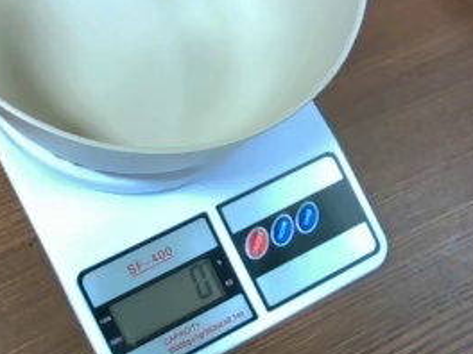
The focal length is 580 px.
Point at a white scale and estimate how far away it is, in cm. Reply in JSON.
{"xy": [197, 260], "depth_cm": 26.9}
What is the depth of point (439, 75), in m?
0.33
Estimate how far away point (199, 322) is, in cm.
26.5
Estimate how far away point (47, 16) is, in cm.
25.9
